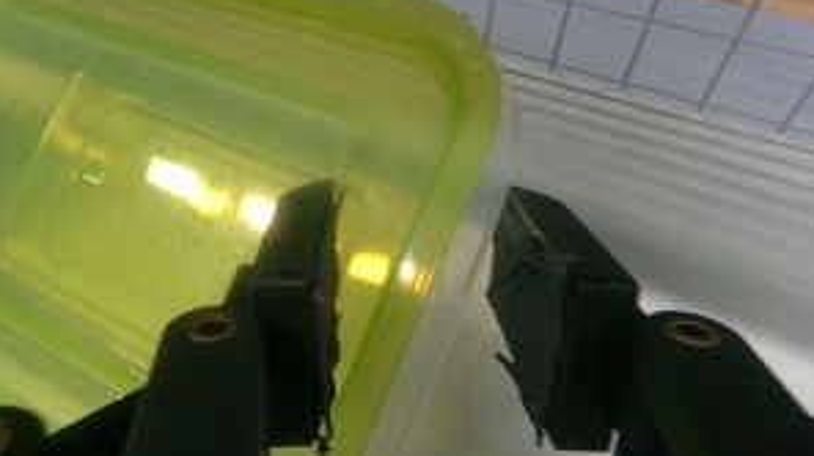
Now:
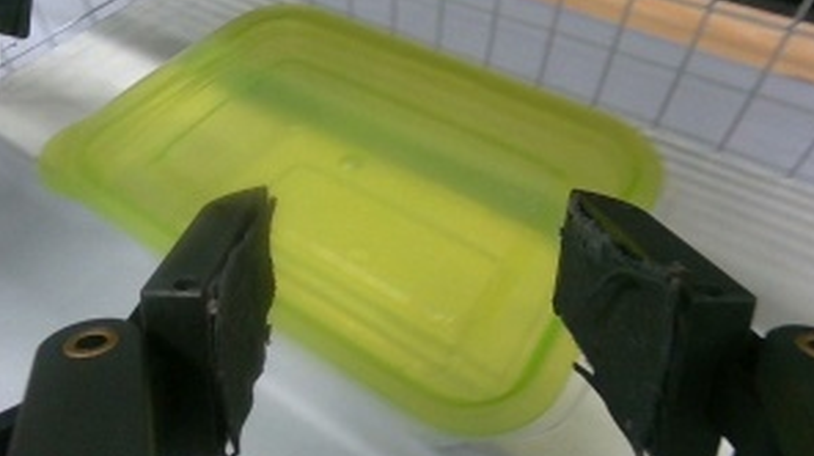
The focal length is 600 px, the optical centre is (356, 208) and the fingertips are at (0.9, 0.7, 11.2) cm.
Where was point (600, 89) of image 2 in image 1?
[489, 30]
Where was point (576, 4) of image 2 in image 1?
out of view
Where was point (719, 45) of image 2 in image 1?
out of view
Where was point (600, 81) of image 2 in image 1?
[488, 20]
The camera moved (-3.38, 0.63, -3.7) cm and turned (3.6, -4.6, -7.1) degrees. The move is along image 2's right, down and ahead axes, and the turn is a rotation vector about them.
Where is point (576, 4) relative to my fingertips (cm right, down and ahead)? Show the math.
In image 1: out of view, so can't triangulate
Depth by eye ≈ 31.9 cm
Right of the camera = (x - centre x) · depth / focal length = (576 - 356) · 31.9 / 600 = 11.7 cm
Down from the camera = (y - centre y) · depth / focal length = (4 - 208) · 31.9 / 600 = -10.8 cm
Offset = (right, down, depth) - fingertips = (11.7, -10.8, 31.9) - (0.9, 0.7, 11.2) = (10.8, -11.5, 20.7) cm
Between the fingers? no
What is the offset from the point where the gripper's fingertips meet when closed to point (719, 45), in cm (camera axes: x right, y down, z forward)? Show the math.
In image 1: out of view, so can't triangulate
Depth by eye ≈ 29.0 cm
Right of the camera ≈ 17.7 cm
Down from the camera ≈ -8.0 cm
Offset = (right, down, depth) - fingertips = (17.7, -8.0, 29.0) - (0.9, 0.7, 11.2) = (16.8, -8.7, 17.8) cm
Between the fingers? no
